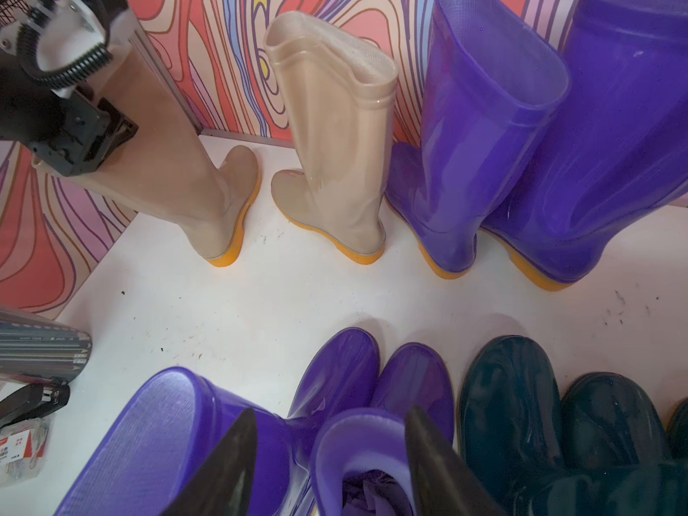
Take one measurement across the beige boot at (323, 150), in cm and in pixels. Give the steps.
True size ~ 25.7 cm
Edge pixels: (318, 231), (333, 26)
Size in the image = sqrt((333 - 318)**2 + (231 - 26)**2) = 206 px
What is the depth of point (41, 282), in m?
0.541
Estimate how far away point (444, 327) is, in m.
0.382
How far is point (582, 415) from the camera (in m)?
0.276
